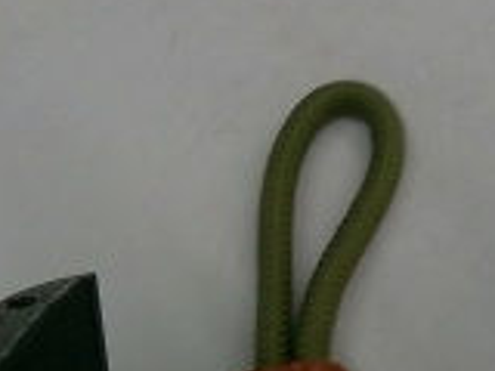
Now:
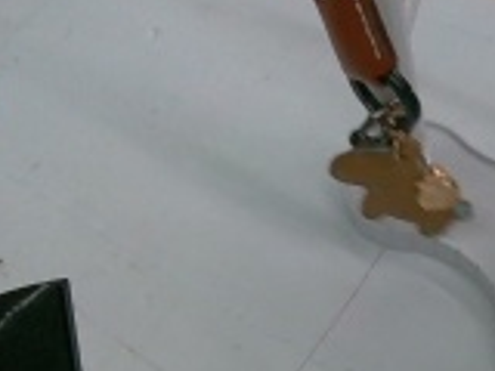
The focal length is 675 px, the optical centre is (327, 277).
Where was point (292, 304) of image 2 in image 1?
out of view
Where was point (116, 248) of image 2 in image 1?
out of view
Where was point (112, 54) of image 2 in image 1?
out of view
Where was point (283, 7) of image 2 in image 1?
out of view
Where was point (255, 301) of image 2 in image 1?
out of view
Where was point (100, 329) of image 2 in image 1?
out of view
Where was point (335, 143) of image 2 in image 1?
out of view
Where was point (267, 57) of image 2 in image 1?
out of view
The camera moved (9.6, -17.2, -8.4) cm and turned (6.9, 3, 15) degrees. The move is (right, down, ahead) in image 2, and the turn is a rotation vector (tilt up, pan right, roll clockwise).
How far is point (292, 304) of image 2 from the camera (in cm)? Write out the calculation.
Same point in image 1: out of view, so can't triangulate
Depth ≈ 28.6 cm
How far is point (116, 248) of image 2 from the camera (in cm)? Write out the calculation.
Same point in image 1: out of view, so can't triangulate
Depth ≈ 32.0 cm
